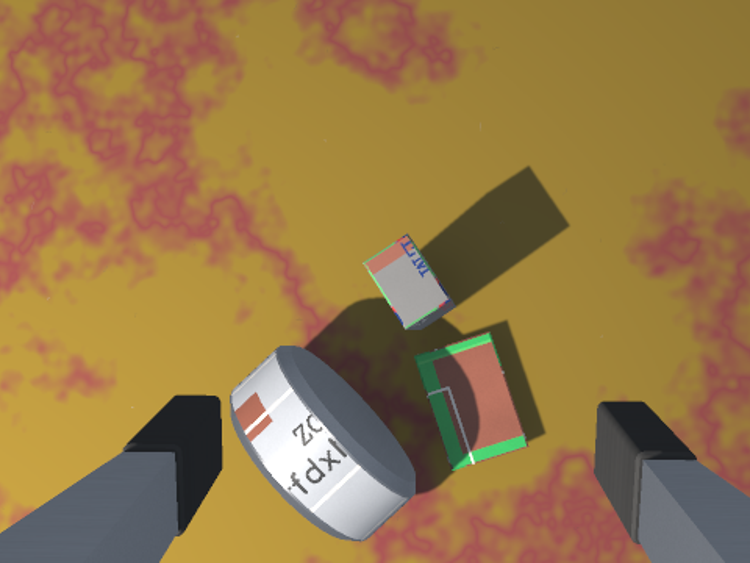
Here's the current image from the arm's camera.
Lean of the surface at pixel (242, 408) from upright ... 44°
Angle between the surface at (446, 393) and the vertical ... 90°
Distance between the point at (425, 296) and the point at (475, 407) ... 8.4 cm
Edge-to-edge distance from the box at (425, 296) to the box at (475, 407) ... 1.1 cm
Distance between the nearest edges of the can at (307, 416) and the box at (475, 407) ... 1.7 cm
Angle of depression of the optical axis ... 82°
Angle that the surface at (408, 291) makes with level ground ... 0°
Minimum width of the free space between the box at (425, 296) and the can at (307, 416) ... 4.2 cm
